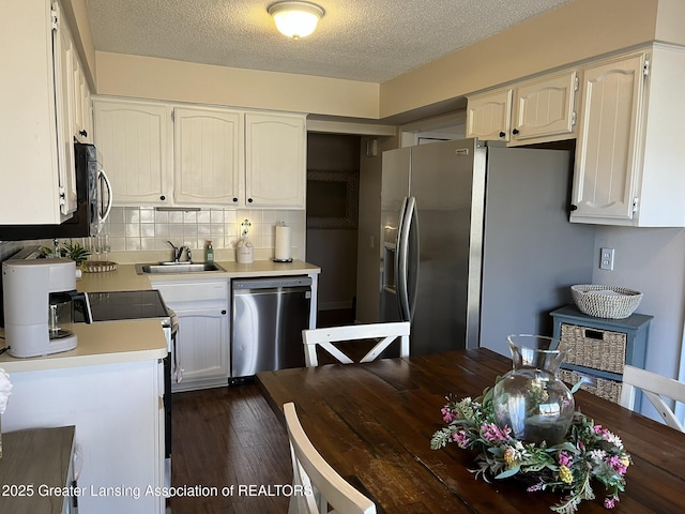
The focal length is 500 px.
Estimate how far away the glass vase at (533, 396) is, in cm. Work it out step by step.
Endpoints: (534, 335), (534, 443)
Real size ~ 25.5 cm
Size in pixels = 443 - 335 = 108 px
Distance = focal length * real size / size in pixels = 500 * 25.5 / 108 = 118.1 cm
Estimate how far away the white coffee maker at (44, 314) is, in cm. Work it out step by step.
Endpoints: (38, 259), (38, 356)
Real size ~ 32.5 cm
Size in pixels = 356 - 259 = 97 px
Distance = focal length * real size / size in pixels = 500 * 32.5 / 97 = 167.5 cm
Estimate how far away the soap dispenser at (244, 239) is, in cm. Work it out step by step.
Endpoints: (244, 218), (244, 264)
Real size ~ 37.9 cm
Size in pixels = 264 - 218 = 46 px
Distance = focal length * real size / size in pixels = 500 * 37.9 / 46 = 412.0 cm
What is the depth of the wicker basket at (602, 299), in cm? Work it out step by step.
Endpoints: (570, 292), (642, 299)
Real size ~ 36.9 cm
Size in pixels = sqrt((642 - 570)**2 + (299 - 292)**2) = 72 px
Distance = focal length * real size / size in pixels = 500 * 36.9 / 72 = 256.2 cm
